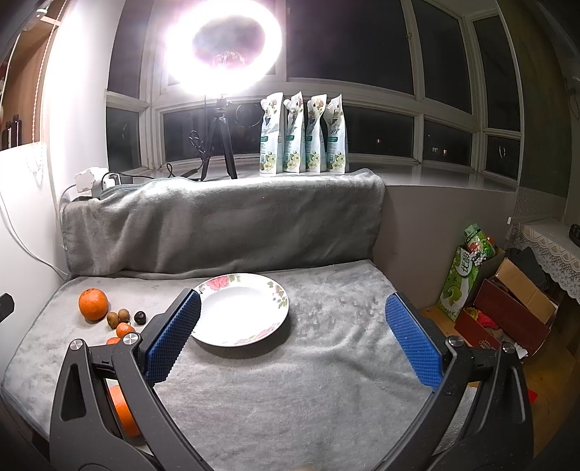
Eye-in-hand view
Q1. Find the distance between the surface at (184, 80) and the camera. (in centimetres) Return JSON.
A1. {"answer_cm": 39.7}

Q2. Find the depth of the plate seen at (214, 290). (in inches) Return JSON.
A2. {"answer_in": 15.5}

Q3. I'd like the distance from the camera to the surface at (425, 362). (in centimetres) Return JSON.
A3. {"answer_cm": 6.5}

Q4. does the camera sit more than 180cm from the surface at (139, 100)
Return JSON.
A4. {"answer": false}

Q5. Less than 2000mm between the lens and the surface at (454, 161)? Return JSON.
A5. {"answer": true}

